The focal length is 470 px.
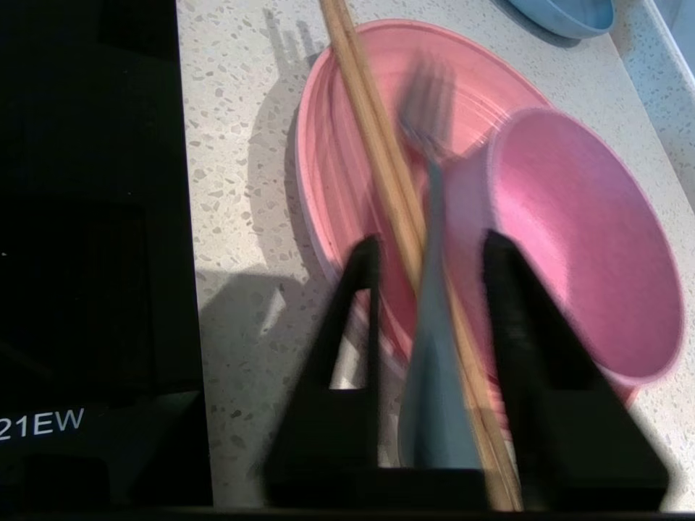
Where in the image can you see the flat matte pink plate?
(337, 145)

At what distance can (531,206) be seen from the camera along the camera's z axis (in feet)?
0.792

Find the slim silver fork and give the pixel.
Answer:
[431,304]

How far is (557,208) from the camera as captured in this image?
0.238 m

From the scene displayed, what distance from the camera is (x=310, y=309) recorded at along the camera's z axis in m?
0.175

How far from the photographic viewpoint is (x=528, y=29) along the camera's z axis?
35.7cm

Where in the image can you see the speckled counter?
(236, 216)

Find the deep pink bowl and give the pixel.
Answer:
[577,239]

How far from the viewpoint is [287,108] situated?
0.206m
